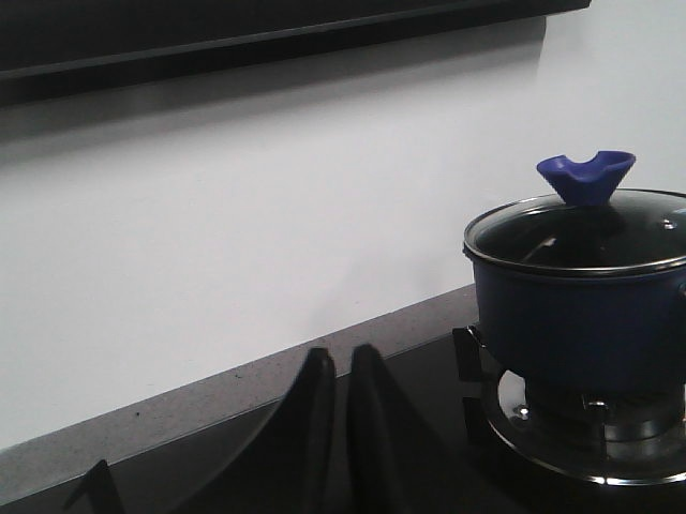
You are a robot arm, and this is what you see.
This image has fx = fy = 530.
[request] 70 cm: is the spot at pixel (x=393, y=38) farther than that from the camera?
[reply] No
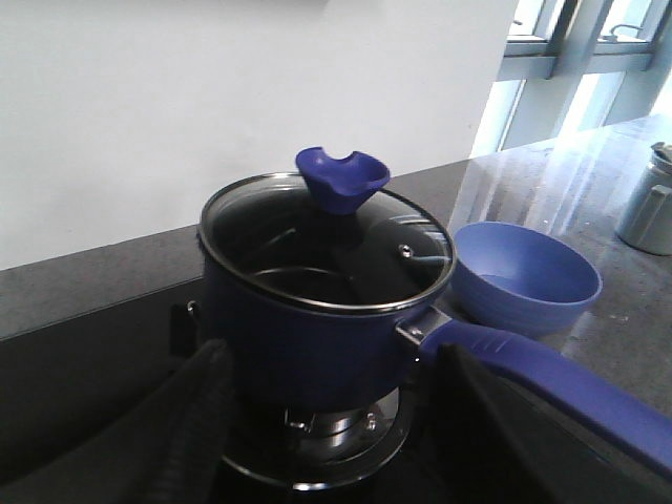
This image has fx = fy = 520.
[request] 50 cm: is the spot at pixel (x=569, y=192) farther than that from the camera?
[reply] Yes
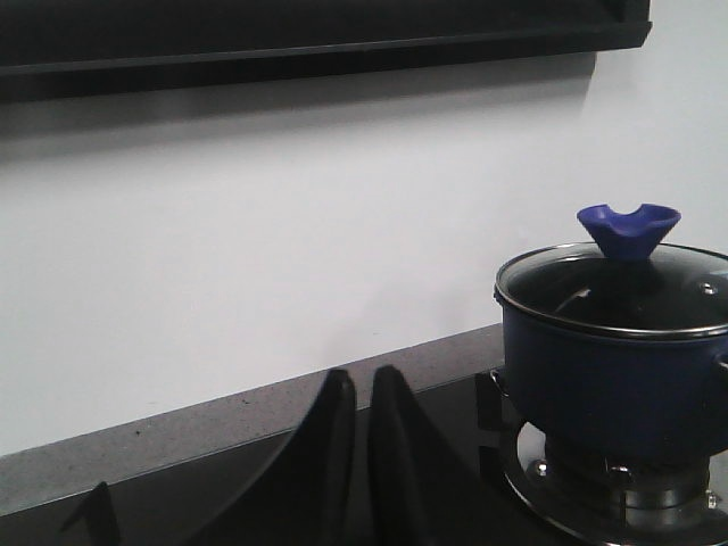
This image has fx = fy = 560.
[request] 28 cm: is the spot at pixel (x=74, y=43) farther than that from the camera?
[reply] Yes
